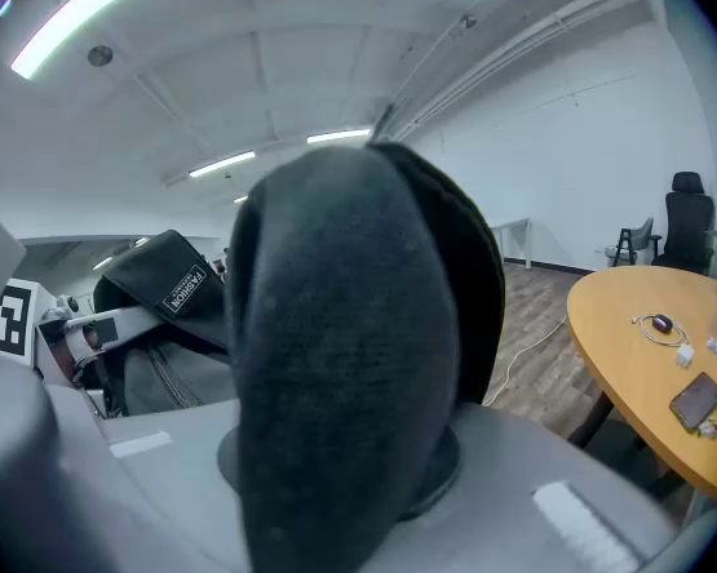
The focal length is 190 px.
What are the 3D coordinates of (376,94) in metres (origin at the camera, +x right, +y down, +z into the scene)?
(0.427, -3.837, 2.908)

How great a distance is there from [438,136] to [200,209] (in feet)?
21.340

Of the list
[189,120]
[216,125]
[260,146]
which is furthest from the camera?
[260,146]

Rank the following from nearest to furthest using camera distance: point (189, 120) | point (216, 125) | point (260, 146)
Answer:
point (189, 120) < point (216, 125) < point (260, 146)

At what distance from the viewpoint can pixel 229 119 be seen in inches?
90.84

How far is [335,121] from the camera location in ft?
11.664

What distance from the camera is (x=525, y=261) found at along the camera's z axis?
2562 millimetres

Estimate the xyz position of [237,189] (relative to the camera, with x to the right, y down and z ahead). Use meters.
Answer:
(-3.798, -3.044, 5.041)

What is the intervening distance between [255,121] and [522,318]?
5006mm

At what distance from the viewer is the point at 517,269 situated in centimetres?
253.5

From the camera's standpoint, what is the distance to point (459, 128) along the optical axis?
266.5 cm

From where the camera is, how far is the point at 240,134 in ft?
9.419

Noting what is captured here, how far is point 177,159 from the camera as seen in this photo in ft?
8.342

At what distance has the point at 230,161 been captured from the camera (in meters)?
2.577

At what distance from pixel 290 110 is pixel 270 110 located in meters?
0.383

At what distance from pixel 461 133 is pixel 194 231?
670.1cm

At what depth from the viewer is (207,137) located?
2.465 m

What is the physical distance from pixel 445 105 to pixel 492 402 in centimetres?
391.5

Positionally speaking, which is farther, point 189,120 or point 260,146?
point 260,146

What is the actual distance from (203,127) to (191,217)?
295.1cm

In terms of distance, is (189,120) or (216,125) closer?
(189,120)

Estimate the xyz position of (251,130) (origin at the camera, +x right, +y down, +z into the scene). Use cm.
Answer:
(-211.8, -310.7, 289.3)
